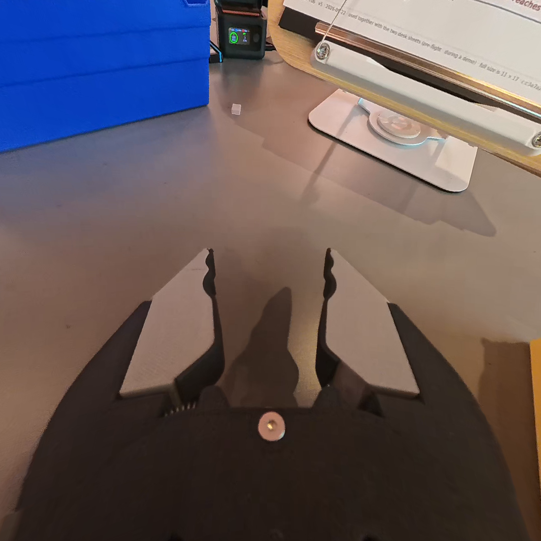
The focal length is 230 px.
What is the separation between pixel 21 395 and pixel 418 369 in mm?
204

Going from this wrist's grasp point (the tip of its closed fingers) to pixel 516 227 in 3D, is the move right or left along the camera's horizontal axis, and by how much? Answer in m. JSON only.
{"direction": "right", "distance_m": 0.285}

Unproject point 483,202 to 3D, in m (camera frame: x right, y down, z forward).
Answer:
(0.260, -0.084, 0.278)

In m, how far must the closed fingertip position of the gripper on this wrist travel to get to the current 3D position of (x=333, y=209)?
0.121

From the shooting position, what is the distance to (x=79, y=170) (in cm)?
22.1

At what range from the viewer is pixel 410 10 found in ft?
0.608

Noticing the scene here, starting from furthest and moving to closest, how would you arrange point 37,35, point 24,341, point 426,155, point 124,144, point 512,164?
point 512,164 > point 426,155 > point 124,144 > point 37,35 > point 24,341

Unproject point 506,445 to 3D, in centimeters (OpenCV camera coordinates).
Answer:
(15.8, 11.7, 15.2)

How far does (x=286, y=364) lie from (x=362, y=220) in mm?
165

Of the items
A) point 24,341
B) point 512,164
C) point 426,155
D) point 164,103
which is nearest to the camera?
point 24,341

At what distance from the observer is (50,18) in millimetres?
172

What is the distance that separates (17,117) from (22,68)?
43mm

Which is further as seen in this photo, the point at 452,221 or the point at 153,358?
the point at 452,221

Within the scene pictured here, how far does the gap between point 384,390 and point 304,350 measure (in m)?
0.108

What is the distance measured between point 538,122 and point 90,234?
376 millimetres

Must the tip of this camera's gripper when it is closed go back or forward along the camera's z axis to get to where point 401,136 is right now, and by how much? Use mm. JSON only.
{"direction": "forward", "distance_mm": 156}

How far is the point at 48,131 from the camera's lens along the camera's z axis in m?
0.225

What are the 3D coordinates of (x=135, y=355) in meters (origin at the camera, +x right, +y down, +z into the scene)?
(-0.041, 0.026, 0.069)

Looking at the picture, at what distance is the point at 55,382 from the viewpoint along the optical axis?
13.8 cm

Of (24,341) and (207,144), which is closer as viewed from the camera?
(24,341)

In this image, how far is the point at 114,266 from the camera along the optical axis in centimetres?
17.8

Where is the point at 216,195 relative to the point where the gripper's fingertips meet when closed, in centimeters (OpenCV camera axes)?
(-5.3, -6.1, 7.5)

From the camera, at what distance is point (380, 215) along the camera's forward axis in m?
0.245

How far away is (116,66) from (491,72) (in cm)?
32.8

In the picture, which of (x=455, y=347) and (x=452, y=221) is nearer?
(x=455, y=347)

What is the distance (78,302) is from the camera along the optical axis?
0.162 m

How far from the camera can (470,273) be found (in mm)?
221
